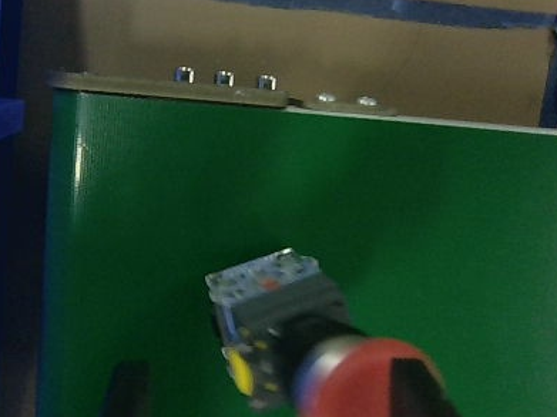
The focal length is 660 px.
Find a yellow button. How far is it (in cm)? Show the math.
Pixel: (242, 375)
Edge pixels: (232, 349), (250, 394)
Size in pixels = √((250 - 232)² + (394 - 349)²) = 48 px
True size ≈ 1.4 cm
Distance from the camera = focal length · true size / size in pixels = 660 · 1.4 / 48 = 19.2 cm
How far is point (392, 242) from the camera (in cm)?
23.0
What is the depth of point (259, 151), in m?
0.223
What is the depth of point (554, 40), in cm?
29.6
